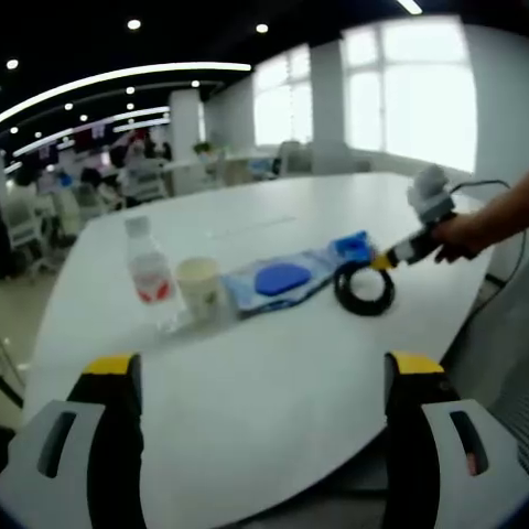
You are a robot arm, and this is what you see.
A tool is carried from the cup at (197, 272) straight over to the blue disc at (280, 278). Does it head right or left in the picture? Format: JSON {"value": "right"}
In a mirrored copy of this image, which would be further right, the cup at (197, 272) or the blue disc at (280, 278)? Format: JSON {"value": "the cup"}
